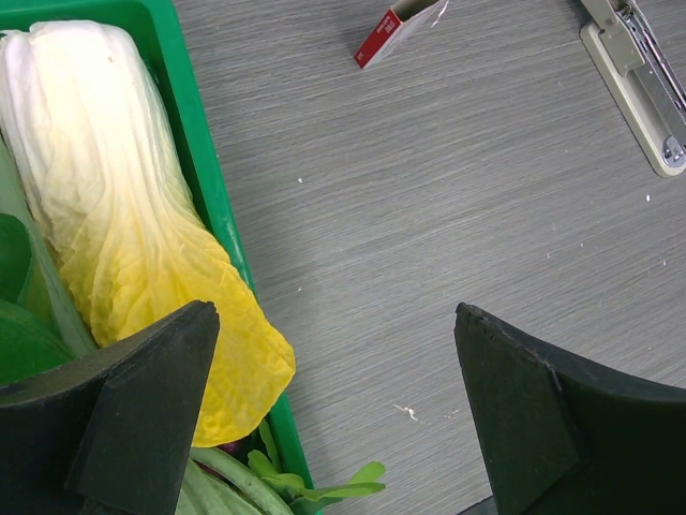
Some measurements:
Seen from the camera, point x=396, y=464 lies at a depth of 318 mm.
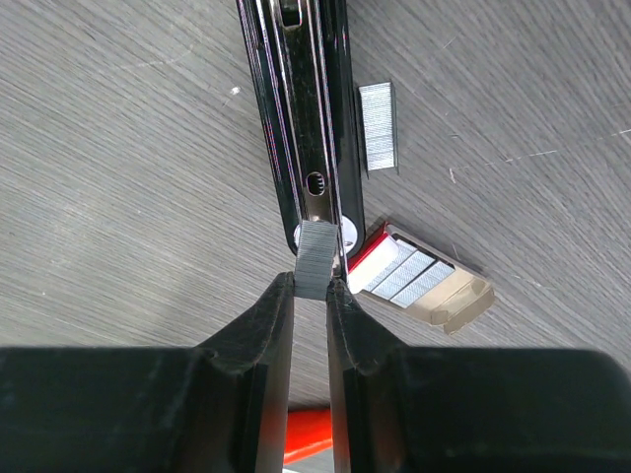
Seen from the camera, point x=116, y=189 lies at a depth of 164 mm.
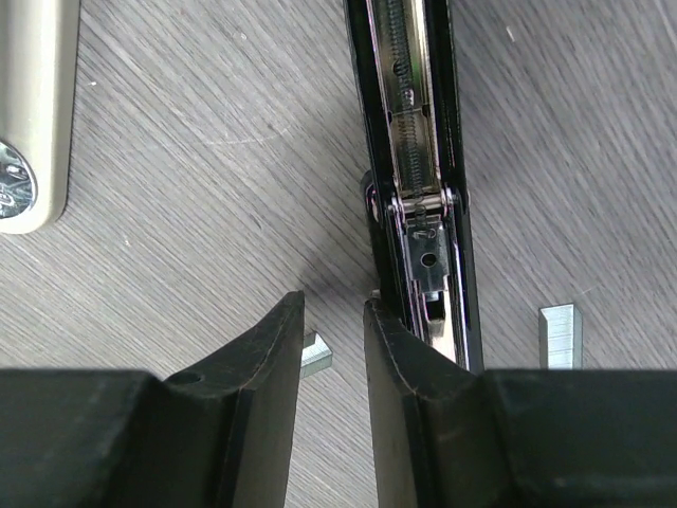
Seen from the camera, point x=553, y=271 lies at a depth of 144 mm.
